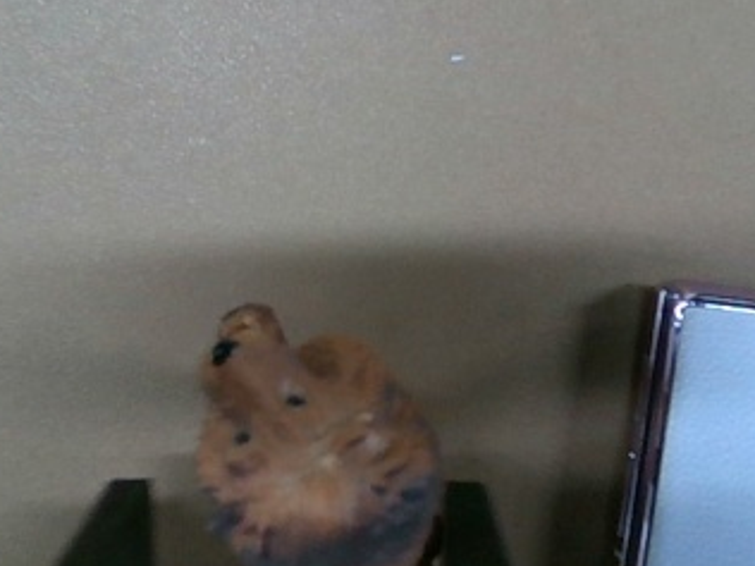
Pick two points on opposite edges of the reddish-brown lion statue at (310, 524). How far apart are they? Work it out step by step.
Real size ≈ 3.0 cm
Edge pixels: (214, 530), (438, 518)
Size in the image = √((438 - 214)² + (530 - 518)²) = 224 px
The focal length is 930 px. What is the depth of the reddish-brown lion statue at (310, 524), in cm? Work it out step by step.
Distance from the camera = focal length × real size / size in the image = 930 × 3.0 / 224 = 12.5 cm
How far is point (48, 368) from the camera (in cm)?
18.2
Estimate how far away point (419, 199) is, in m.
0.184
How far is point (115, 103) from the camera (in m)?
0.180
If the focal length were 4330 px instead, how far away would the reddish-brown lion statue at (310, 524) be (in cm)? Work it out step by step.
Distance from the camera = focal length × real size / size in the image = 4330 × 3.0 / 224 = 58.0 cm
